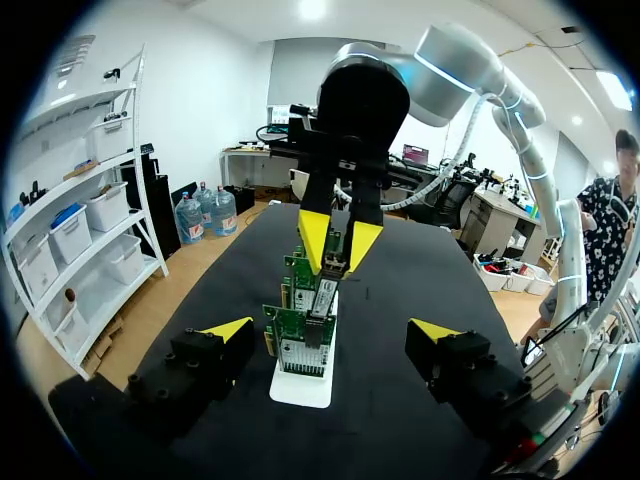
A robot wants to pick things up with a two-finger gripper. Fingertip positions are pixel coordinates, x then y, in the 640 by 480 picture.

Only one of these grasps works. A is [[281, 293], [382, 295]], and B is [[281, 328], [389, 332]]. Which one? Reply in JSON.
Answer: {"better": "A", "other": "misses"}

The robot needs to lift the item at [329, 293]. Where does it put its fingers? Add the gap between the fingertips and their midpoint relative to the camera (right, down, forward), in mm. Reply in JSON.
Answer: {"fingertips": [[307, 307], [310, 283]], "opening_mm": 27, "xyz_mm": [-16, 39, 160]}

